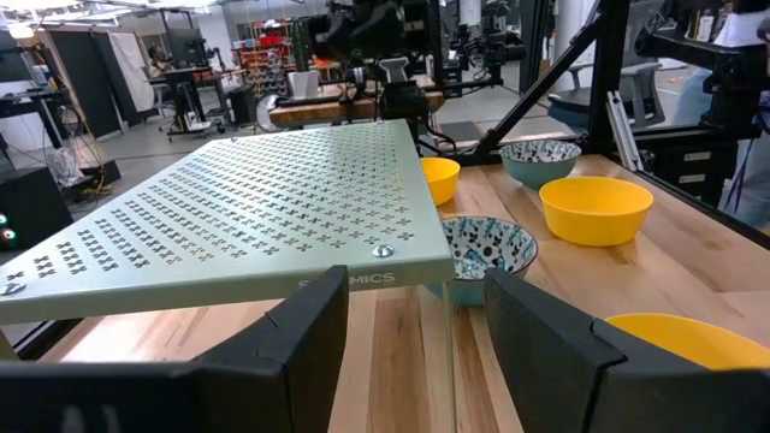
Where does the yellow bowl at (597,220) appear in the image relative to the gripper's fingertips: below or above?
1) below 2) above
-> 2
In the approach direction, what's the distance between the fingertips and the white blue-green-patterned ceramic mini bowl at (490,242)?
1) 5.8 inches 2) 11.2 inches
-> 2
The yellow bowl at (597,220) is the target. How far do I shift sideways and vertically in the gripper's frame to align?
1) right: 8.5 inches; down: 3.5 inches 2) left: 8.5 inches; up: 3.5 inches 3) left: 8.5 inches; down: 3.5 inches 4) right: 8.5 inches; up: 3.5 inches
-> 1
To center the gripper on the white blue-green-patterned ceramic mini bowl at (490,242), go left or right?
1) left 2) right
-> 2
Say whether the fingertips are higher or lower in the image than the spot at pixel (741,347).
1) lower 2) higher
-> 2
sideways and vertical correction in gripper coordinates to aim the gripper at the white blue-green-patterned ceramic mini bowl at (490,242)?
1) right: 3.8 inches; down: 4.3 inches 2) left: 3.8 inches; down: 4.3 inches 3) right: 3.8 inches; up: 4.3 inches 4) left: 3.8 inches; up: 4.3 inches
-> 1
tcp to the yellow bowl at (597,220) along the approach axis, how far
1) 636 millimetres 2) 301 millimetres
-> 2
